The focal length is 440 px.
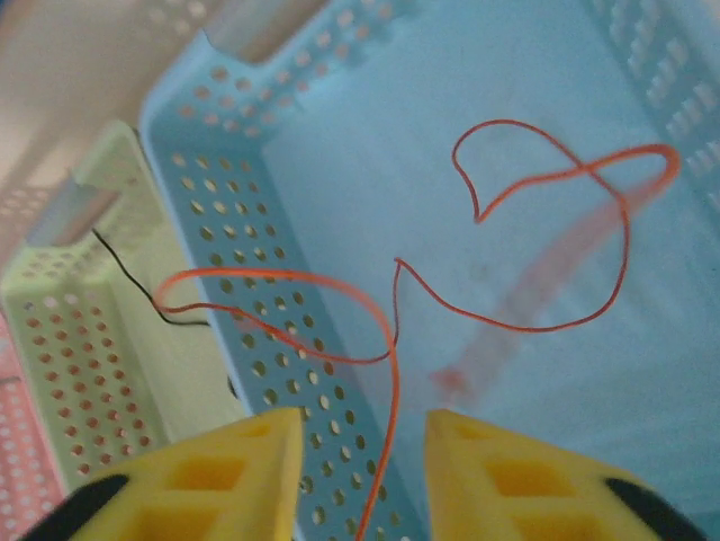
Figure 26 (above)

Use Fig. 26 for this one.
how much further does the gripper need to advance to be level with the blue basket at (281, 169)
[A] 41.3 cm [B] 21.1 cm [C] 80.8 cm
B
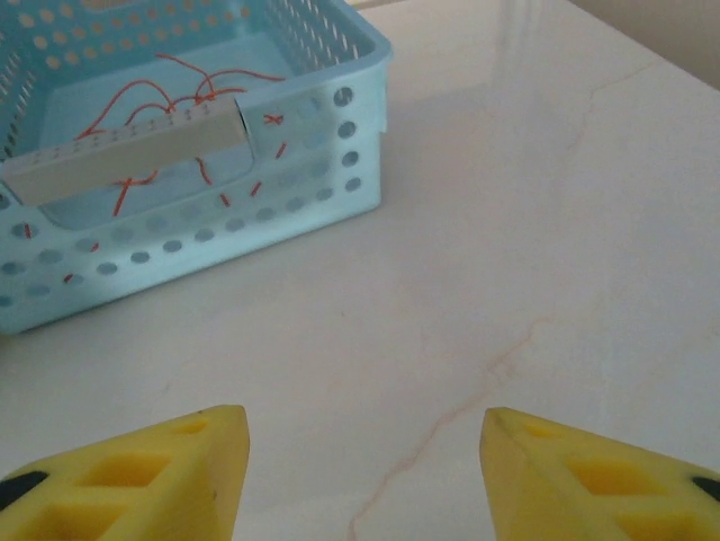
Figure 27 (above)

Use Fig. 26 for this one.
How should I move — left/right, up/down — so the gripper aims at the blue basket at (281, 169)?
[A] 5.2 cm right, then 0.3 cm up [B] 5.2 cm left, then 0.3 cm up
B
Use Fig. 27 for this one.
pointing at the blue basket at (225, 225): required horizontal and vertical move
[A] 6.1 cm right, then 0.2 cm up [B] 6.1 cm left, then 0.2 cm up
B
